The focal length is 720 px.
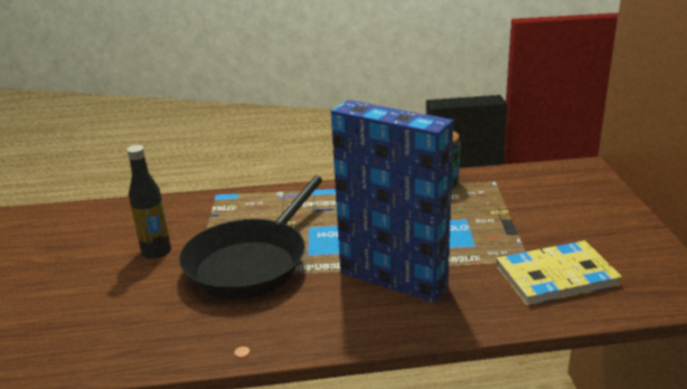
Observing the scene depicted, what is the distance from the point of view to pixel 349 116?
48.34 inches

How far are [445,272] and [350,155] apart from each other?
279 millimetres

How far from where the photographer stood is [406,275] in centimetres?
131.5

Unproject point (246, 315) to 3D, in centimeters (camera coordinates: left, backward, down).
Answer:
(17.2, -130.6, 21.7)

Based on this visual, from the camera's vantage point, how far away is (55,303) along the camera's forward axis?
1369 mm

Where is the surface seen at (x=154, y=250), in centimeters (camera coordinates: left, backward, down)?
(37.6, -147.7, 11.3)

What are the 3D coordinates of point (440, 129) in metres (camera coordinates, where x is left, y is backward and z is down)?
(-0.155, -1.157, -0.105)

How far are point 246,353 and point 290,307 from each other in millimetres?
138

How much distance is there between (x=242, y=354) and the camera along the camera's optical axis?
1.211m

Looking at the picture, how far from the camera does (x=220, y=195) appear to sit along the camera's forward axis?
171.1 centimetres

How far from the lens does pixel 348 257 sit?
4.513 feet

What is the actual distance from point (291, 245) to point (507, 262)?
431mm

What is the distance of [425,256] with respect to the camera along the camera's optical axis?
1271mm

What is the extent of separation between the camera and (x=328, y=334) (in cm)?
124.7

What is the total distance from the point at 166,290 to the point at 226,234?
180 millimetres

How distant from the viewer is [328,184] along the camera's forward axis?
173.2 cm

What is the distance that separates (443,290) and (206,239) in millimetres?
493

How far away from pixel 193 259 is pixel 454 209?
22.57 inches
